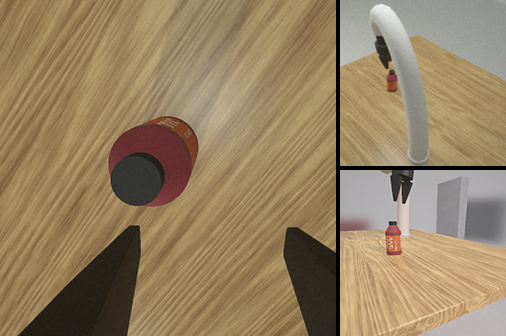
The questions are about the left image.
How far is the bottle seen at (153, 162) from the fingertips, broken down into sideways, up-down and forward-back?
2.9 cm to the left / 0.4 cm up / 7.5 cm forward

